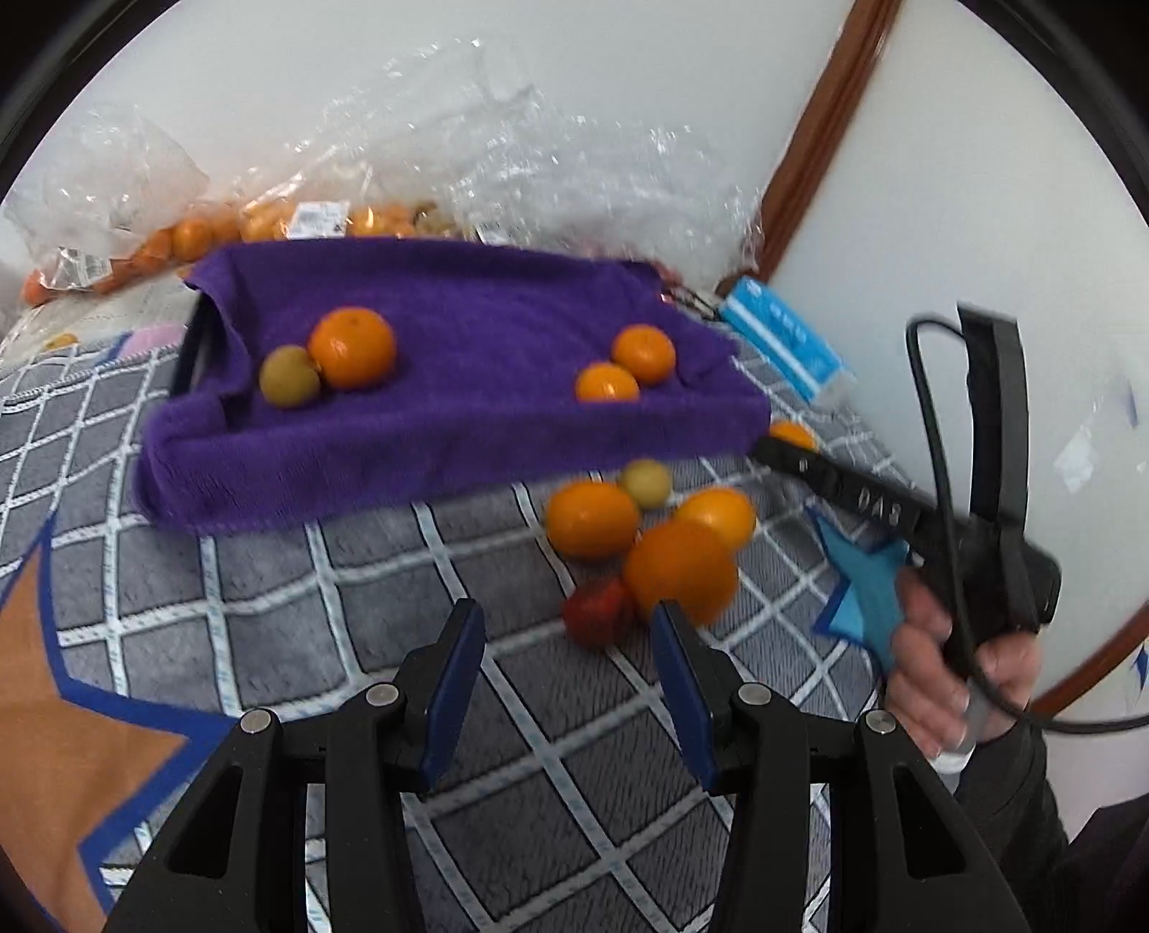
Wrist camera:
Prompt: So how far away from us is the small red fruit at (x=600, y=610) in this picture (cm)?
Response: 13.7 centimeters

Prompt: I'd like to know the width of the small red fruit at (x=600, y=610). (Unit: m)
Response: 0.024 meters

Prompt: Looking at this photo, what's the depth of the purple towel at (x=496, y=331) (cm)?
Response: 26.6 centimeters

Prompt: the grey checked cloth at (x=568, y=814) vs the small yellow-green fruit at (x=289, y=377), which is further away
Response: the small yellow-green fruit

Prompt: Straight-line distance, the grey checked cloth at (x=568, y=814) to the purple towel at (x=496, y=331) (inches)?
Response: 10.2 inches

